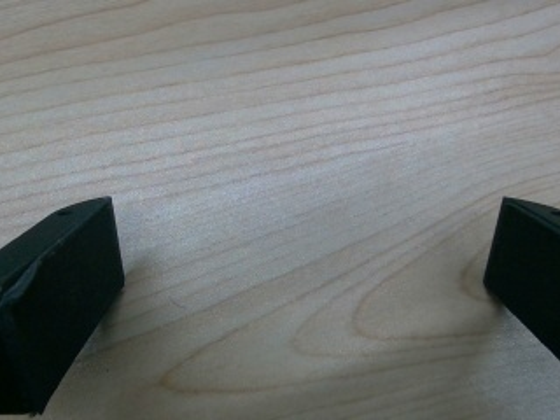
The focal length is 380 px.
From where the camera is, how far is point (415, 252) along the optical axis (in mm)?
118

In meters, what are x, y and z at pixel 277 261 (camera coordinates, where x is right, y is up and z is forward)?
(-0.001, -0.016, 0.115)

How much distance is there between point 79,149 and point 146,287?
5.6 centimetres

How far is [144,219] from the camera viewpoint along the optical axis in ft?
0.392

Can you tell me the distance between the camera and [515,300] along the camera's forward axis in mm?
87

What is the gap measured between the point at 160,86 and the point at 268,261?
8.0cm

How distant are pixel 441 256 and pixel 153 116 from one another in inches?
4.28

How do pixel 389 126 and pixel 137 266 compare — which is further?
pixel 389 126

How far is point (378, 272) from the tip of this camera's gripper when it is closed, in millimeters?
28

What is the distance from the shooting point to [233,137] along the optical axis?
5.26 inches

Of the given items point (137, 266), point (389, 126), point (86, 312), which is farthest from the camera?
point (389, 126)

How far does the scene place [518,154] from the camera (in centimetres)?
13.4

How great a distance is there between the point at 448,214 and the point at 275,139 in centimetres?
6.3

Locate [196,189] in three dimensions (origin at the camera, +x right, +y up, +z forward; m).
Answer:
(-0.027, 0.007, 0.124)

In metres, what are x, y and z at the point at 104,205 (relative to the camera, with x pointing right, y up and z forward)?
(-0.039, 0.001, 0.084)

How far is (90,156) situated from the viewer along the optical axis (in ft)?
0.421

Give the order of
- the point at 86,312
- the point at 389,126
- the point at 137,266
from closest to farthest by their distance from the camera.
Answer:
the point at 86,312 < the point at 137,266 < the point at 389,126

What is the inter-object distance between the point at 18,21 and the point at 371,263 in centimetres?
17.1

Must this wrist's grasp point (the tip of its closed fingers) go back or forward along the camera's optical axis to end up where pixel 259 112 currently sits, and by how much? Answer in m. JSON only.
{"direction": "forward", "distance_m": 0.027}

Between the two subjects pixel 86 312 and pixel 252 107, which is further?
pixel 252 107

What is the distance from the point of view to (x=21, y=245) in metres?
0.068

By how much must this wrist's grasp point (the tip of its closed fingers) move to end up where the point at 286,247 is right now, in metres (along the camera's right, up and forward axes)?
(-0.006, -0.009, 0.005)

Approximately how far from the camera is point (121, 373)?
10.0 centimetres

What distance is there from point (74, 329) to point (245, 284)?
0.049 meters

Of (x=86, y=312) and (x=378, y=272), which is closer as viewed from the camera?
(x=86, y=312)

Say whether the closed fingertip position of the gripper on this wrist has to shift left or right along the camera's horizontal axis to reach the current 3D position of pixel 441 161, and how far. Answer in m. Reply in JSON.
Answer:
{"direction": "right", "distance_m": 0.048}

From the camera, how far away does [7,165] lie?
126 millimetres
